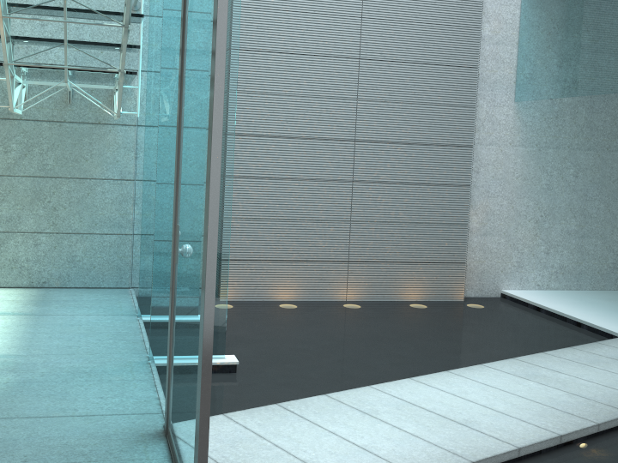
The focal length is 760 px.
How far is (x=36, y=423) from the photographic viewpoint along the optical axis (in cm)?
291

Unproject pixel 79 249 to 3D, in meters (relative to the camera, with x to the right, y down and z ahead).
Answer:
(-1.68, 0.14, 5.49)

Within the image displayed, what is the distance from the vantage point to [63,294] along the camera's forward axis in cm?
528

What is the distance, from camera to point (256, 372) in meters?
3.95

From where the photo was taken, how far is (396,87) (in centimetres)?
584

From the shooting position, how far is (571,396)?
12.1ft

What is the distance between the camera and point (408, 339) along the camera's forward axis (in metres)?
4.84

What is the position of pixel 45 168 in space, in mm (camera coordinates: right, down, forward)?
(-1891, -452, 5357)

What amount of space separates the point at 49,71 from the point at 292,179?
6.35 feet

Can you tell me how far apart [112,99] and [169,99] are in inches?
94.8

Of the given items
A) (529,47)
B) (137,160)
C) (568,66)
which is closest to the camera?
(137,160)

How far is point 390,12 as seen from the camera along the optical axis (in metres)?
5.77

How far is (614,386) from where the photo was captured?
391 centimetres

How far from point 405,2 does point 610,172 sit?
94.4 inches

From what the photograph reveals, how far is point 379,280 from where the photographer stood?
19.7 ft

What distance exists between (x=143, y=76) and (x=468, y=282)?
3.19 m

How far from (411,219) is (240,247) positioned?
137cm

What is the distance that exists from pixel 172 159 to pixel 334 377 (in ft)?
5.05

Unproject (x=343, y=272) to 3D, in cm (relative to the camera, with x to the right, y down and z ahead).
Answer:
(26, 31, 590)

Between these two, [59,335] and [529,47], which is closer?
[59,335]

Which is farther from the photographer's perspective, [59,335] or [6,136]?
[6,136]

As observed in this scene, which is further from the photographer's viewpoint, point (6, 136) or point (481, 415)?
point (6, 136)

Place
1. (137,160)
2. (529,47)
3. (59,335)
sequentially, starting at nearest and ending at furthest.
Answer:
(59,335), (137,160), (529,47)
